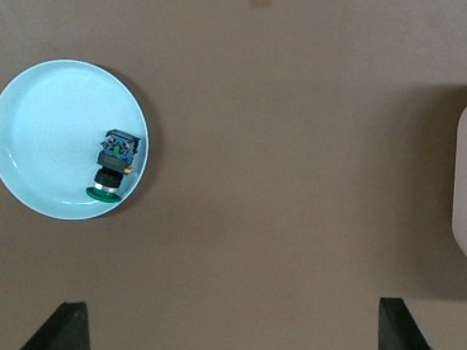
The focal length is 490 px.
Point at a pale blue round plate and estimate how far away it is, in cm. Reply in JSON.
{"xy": [53, 114], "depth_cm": 57.0}
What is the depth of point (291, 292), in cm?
58.6
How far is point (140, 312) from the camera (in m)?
0.595
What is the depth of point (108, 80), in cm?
56.1
